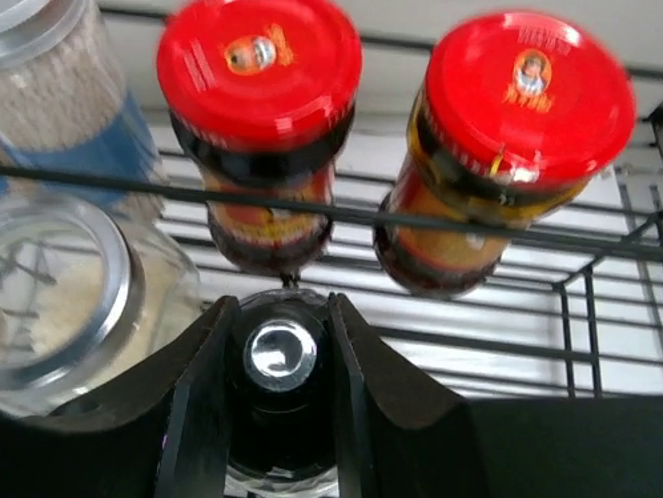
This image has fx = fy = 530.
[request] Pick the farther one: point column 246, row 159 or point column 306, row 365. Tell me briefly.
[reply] It's point column 246, row 159.
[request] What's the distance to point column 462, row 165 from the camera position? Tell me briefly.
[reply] The camera is 163mm from point column 462, row 165.
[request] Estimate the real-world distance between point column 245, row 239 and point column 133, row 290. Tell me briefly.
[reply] Close to 76mm.
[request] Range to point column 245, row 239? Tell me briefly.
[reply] 236mm, roughly.
